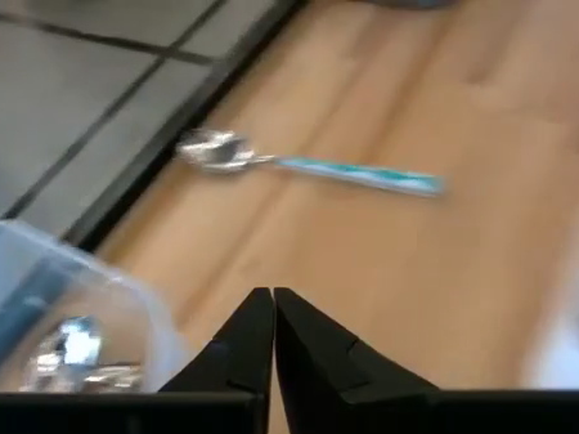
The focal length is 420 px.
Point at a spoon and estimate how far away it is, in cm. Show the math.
Pixel: (214, 150)
Edges: (176, 147), (440, 178)
Size in pixels = √((440 - 176)² + (178 - 147)²) = 266 px
True size ≈ 18.2 cm
Distance from the camera = focal length × true size / size in pixels = 420 × 18.2 / 266 = 28.7 cm
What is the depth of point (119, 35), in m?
2.262
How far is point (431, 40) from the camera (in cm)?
33.3
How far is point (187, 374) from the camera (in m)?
0.062
